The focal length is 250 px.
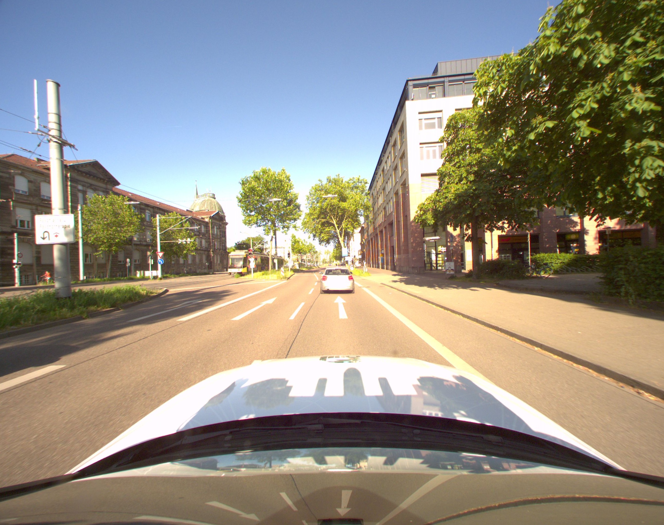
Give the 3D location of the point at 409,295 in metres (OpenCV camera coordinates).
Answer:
(3.41, 1.61, 11.59)

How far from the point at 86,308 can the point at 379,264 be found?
44.7 metres

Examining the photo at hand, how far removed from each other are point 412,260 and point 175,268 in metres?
59.4

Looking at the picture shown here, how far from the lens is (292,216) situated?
30.1 metres

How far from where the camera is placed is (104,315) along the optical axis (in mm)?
7825

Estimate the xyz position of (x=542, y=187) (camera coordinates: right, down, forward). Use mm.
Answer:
(7402, -2604, 8910)

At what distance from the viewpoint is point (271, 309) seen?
27.6 feet

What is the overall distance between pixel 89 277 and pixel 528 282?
167 feet

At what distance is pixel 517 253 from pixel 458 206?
909 inches

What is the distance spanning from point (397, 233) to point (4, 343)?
32872 millimetres

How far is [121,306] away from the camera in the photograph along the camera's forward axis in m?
8.88

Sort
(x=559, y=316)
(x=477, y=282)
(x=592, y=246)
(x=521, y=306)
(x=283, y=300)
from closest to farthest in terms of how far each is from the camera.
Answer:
(x=559, y=316), (x=521, y=306), (x=283, y=300), (x=477, y=282), (x=592, y=246)

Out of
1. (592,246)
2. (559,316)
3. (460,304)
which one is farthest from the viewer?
(592,246)

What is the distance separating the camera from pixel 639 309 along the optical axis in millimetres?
6027

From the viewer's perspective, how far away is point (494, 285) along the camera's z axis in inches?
484

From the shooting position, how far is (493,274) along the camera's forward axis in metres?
15.9

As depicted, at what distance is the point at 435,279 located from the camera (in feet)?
60.7

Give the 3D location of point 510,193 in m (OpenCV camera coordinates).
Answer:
(8.96, -3.42, 12.77)

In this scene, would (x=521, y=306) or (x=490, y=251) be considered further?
(x=490, y=251)

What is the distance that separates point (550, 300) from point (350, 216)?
4671 centimetres

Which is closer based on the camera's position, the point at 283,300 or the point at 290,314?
the point at 290,314

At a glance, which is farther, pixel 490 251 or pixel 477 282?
pixel 490 251

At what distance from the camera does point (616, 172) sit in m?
5.95
